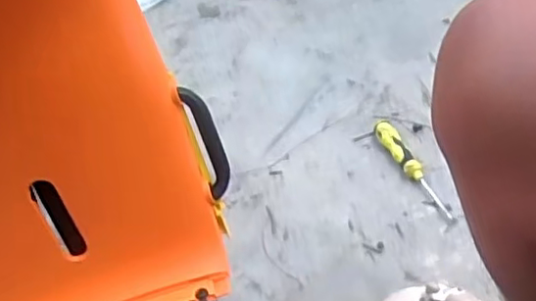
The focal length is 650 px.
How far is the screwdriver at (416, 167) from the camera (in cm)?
93.6
